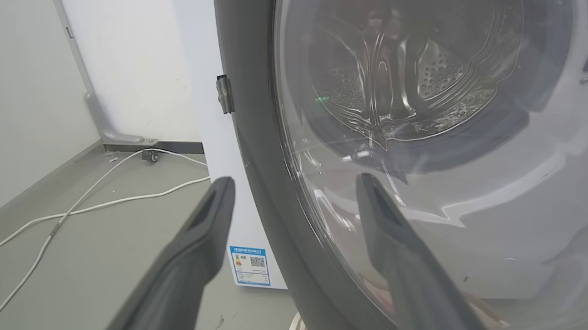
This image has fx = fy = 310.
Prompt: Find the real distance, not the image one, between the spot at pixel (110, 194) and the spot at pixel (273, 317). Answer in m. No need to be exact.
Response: Approx. 0.74 meters.

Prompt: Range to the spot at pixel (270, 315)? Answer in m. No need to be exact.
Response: Approx. 0.61 meters.

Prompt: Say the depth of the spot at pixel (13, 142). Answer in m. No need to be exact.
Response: Approx. 0.89 meters.

